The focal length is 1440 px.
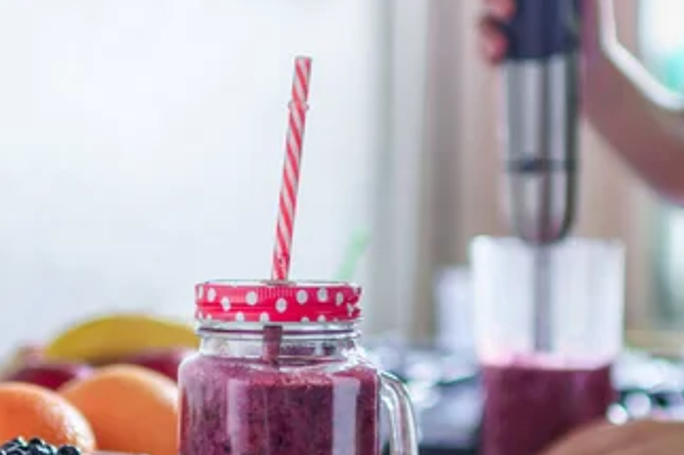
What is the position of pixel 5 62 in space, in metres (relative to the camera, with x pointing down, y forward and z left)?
(-0.17, 1.45, 0.34)

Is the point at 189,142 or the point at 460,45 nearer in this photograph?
the point at 189,142

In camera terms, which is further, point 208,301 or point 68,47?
point 68,47

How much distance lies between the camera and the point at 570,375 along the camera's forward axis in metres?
1.28

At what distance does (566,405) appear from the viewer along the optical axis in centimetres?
127

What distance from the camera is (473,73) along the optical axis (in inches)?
124

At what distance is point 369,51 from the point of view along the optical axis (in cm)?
279

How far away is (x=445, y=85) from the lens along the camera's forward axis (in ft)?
10.4

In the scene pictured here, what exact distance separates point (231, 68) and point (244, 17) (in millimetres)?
90

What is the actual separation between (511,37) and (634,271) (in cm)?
194

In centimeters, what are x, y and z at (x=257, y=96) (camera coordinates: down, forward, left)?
(-19, 214, 13)

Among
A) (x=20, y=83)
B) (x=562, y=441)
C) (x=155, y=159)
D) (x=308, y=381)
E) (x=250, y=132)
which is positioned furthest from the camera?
(x=250, y=132)

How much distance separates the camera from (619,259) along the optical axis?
1.35m

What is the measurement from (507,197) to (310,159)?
1.01m

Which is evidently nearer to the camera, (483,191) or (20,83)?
(20,83)

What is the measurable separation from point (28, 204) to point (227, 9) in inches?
24.1

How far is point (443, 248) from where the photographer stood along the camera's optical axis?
314 centimetres

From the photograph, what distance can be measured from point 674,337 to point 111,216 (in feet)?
5.57

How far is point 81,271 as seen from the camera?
5.30 ft

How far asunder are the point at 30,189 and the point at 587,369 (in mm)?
610

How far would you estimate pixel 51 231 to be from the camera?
154 cm

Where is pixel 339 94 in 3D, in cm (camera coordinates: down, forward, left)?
(-24, 257, 0)

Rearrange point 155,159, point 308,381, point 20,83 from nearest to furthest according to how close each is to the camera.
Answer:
point 308,381
point 20,83
point 155,159
